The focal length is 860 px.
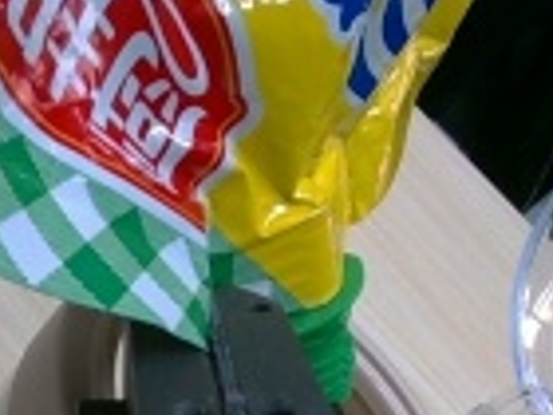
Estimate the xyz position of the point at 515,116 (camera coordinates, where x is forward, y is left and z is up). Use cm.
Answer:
(201.5, -50.4, 19.0)

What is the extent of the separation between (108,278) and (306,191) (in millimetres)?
36

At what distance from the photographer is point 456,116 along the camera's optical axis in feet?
6.675

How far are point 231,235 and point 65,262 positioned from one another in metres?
0.033

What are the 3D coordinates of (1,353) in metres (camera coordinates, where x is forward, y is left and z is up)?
(0.226, 0.075, -0.040)

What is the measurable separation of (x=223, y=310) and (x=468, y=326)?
1.061ft

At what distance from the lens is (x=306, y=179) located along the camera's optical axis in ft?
0.374

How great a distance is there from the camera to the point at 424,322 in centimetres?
39.1

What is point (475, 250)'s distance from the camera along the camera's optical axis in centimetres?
48.2

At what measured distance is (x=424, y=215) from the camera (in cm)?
47.4

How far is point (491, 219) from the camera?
527mm

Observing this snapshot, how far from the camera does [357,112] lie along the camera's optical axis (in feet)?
0.367

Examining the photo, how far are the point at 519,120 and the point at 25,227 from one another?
2.007 m

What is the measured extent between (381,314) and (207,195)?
276 mm

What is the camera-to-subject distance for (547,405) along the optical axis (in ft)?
0.499

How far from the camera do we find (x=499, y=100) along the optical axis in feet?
6.648

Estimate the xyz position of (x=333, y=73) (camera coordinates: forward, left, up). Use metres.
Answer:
(0.101, -0.006, 0.015)
